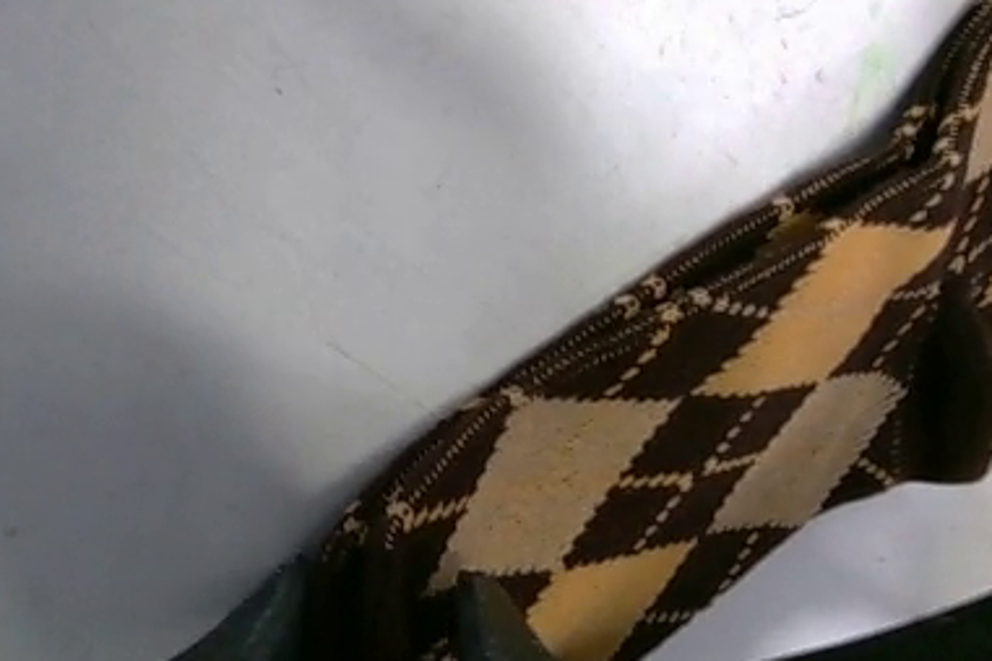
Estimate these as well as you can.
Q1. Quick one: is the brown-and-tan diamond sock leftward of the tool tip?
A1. No.

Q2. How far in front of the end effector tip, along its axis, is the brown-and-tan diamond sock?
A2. 4.9 centimetres.

